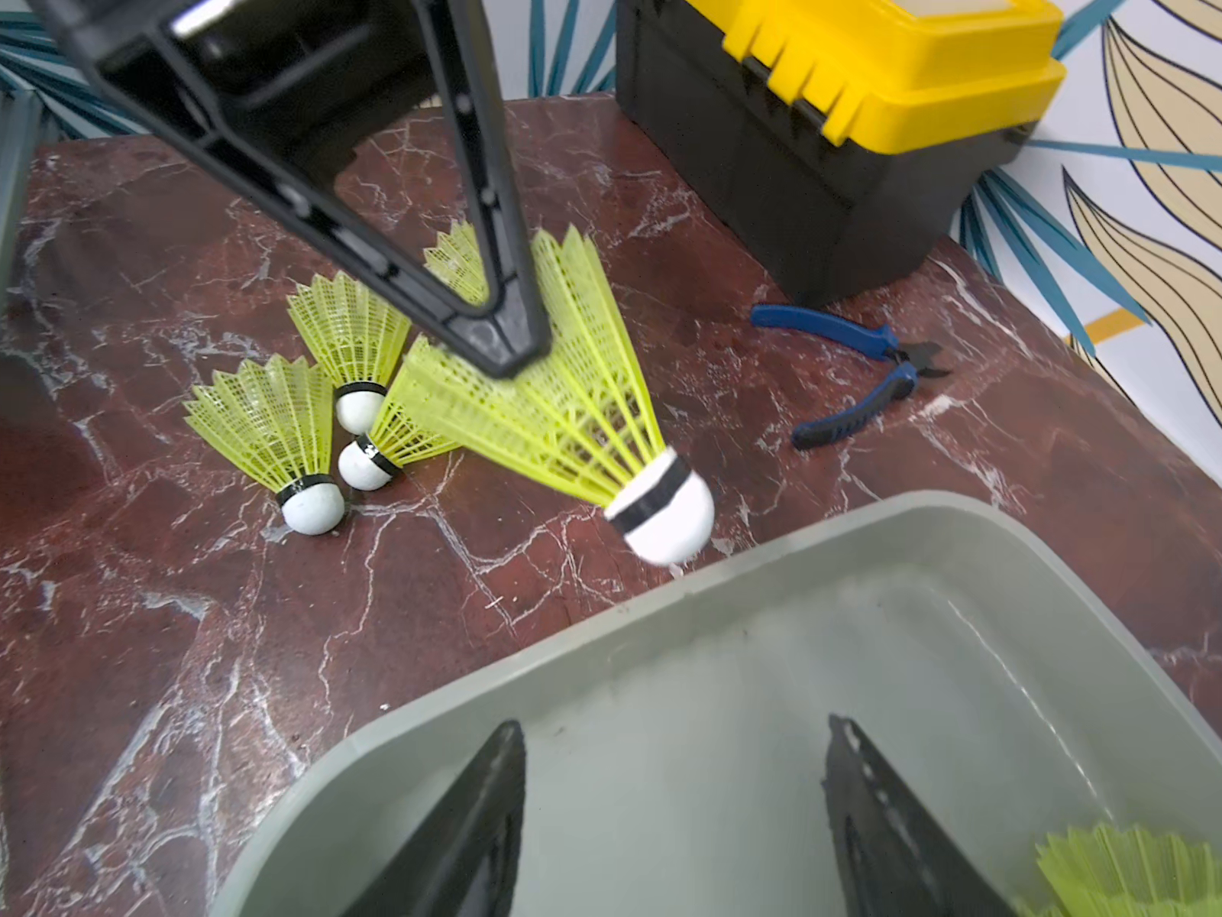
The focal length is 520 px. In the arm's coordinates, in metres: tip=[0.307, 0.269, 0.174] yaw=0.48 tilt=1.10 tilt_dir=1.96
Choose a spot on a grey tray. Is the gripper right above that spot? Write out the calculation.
Grey tray: pixel (747, 571)
Going straight down, the gripper lands at: (611, 806)
Error right in the picture ≈ 0.047 m
Error up in the picture ≈ 0.078 m
Picture right, in the arm's axes = (cos(yaw), sin(yaw)) = (cos(0.48), sin(0.48)) = (0.887, 0.462)
Picture up, in the arm's axes = (-sin(yaw), cos(yaw)) = (-0.462, 0.887)
Move = error right × picture right + error up × picture up = 0.047 × (0.887, 0.462) + 0.078 × (-0.462, 0.887) = (0.006, 0.091) m
Goal = tip + move = (0.307, 0.269) + (0.006, 0.091) = (0.313, 0.360) m
Distance to move = √(0.006² + 0.091²) = 0.091 m
Lined up (within 0.02 m)? 0.091 ≥ 0.02, so no
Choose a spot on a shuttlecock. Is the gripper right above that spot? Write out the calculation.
Shuttlecock: pixel (579, 414)
Going straight down, the gripper lands at: (611, 806)
Error right in the picture ≈ -0.027 m
Error up in the picture ≈ 0.068 m
Picture right, in the arm's axes = (cos(yaw), sin(yaw)) = (cos(0.48), sin(0.48)) = (0.887, 0.462)
Picture up, in the arm's axes = (-sin(yaw), cos(yaw)) = (-0.462, 0.887)
Move = error right × picture right + error up × picture up = -0.027 × (0.887, 0.462) + 0.068 × (-0.462, 0.887) = (-0.055, 0.048) m
Goal = tip + move = (0.307, 0.269) + (-0.055, 0.048) = (0.252, 0.317) m
Distance to move = √((-0.055)² + 0.048²) = 0.073 m
Lined up (within 0.02 m)? 0.073 ≥ 0.02, so no
